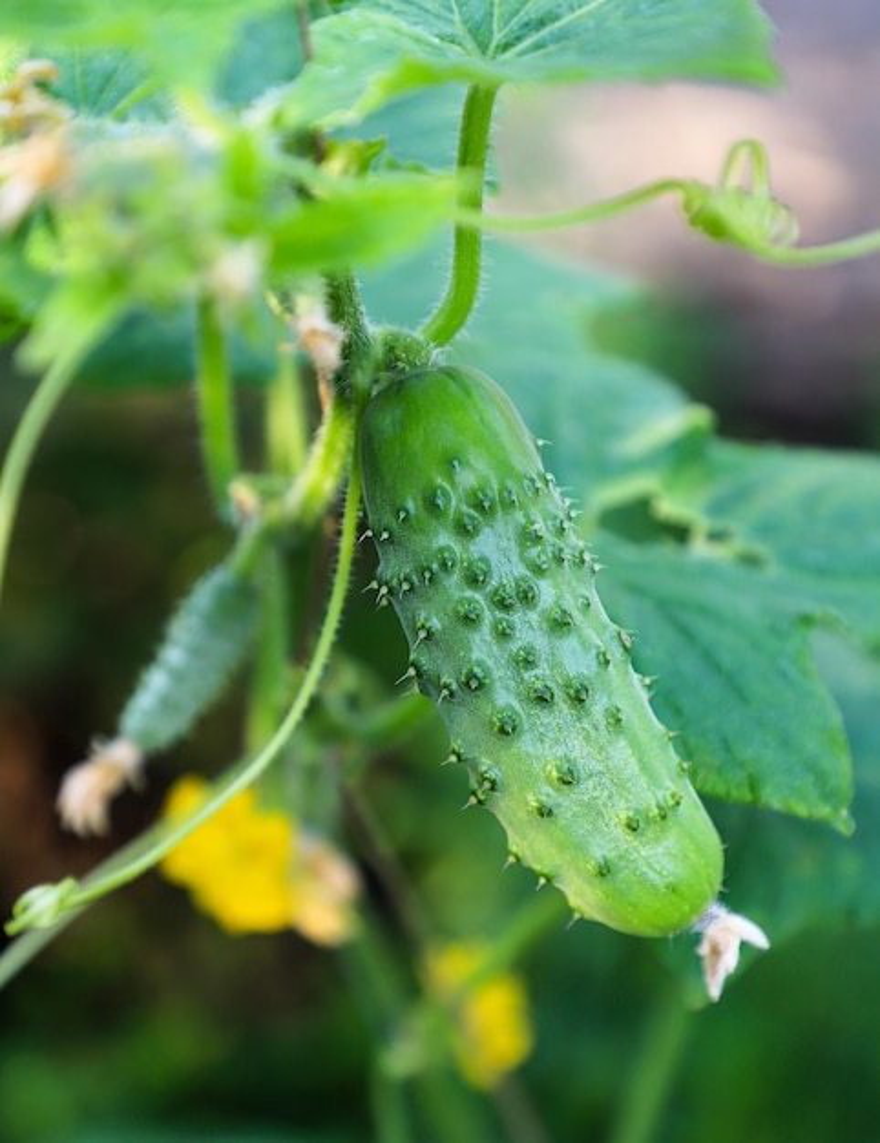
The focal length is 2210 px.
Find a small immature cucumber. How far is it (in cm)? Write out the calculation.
Position in the image: (526, 654)
Endpoints: (400, 380), (663, 933)
Size in the image = √((663 − 400)² + (933 − 380)²) = 612 px
Physical size ≈ 8.8 cm
Depth = focal length × physical size / size in the image = 2210 × 8.8 / 612 = 31.8 cm
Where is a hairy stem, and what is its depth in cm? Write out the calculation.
Position in the image: (462, 230)
Endpoints: (446, 344), (482, 88)
Size in the image = √((482 − 446)² + (344 − 88)²) = 259 px
Physical size ≈ 3.7 cm
Depth = focal length × physical size / size in the image = 2210 × 3.7 / 259 = 31.6 cm
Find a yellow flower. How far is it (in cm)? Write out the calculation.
Position in the image: (260, 870)
Endpoints: (165, 815), (353, 919)
Size in the image = √((353 − 165)² + (919 − 815)²) = 215 px
Physical size ≈ 4.4 cm
Depth = focal length × physical size / size in the image = 2210 × 4.4 / 215 = 45.2 cm
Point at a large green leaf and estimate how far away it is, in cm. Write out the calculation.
Position in the image: (672, 572)
Endpoints: (492, 249), (842, 824)
Size in the image = √((842 − 492)² + (824 − 249)²) = 673 px
Physical size ≈ 12.5 cm
Depth = focal length × physical size / size in the image = 2210 × 12.5 / 673 = 41.0 cm
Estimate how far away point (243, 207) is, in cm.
25.7
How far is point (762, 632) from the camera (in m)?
0.384
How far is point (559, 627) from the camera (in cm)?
32.0
